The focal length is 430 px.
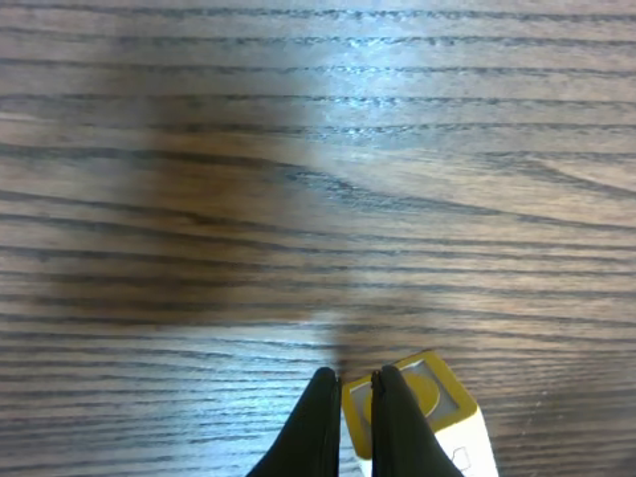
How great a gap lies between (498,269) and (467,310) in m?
0.015

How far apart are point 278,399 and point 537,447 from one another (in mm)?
88

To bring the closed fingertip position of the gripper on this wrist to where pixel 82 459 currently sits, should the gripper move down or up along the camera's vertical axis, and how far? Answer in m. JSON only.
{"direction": "down", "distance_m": 0.023}

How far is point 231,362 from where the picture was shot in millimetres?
114

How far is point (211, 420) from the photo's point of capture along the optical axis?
0.117 m

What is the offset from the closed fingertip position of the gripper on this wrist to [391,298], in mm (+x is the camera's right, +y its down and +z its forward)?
(13, -18, 21)

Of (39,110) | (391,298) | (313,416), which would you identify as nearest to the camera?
(313,416)

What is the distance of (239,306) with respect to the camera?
0.363 feet

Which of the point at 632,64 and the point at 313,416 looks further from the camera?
the point at 632,64

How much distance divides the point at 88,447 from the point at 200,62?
0.100 metres

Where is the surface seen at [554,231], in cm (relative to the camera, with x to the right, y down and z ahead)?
(6.8, -0.2, 11.8)

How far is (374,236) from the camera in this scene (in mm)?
111

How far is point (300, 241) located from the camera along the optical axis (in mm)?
109

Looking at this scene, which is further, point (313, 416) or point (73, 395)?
point (73, 395)

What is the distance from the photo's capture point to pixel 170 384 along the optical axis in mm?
113

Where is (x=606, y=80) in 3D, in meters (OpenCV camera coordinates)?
(0.078, -0.043, 0.109)

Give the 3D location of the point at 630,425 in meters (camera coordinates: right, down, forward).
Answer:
(0.108, 0.065, 0.139)

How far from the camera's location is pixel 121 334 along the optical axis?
0.108 meters

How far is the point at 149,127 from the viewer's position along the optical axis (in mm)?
98

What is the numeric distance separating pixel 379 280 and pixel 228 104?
57 mm

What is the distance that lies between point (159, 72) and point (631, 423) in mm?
179

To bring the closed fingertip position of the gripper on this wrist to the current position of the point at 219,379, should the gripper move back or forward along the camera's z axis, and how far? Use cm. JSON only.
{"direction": "forward", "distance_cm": 2.0}

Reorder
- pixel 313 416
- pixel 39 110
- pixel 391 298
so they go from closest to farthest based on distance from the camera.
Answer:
1. pixel 313 416
2. pixel 39 110
3. pixel 391 298

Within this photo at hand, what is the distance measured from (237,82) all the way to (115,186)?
0.118 feet

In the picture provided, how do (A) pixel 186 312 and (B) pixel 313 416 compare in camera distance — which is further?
(A) pixel 186 312

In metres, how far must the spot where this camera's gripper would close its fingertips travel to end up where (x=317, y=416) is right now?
0.025

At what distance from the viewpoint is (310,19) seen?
0.319ft
